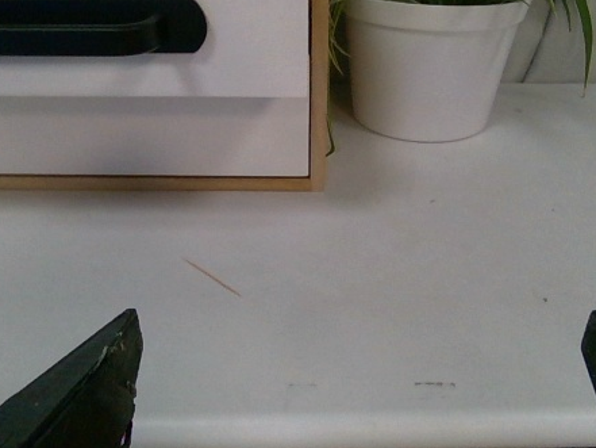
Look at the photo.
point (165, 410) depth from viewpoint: 0.267 m.
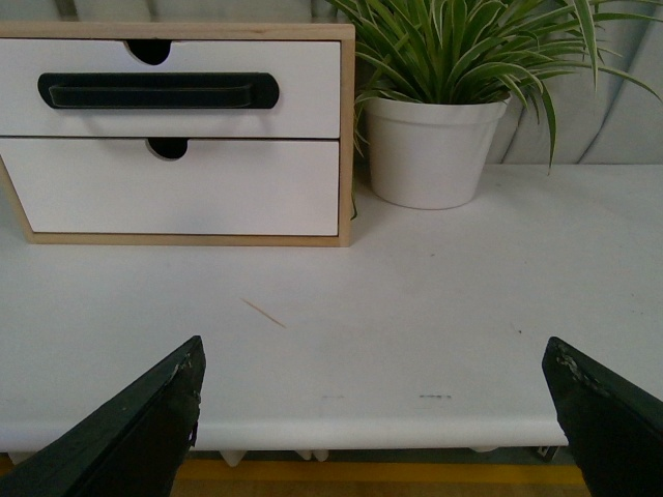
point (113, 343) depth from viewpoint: 0.320 m.
